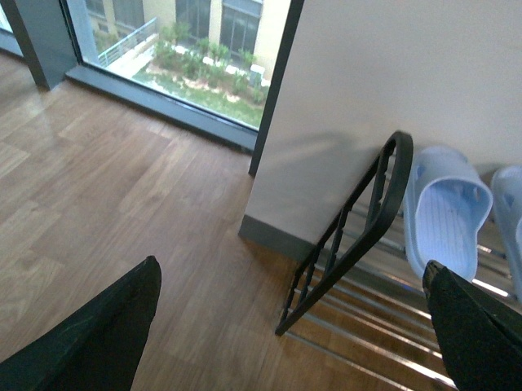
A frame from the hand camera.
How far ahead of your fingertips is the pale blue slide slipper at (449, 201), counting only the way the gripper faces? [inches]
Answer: about 11.9 in
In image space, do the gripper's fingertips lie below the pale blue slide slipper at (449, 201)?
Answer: yes
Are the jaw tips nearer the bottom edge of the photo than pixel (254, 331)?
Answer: no
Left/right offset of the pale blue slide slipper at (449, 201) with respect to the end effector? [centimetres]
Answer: right 24.8 cm
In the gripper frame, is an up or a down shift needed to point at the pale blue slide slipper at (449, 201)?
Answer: down
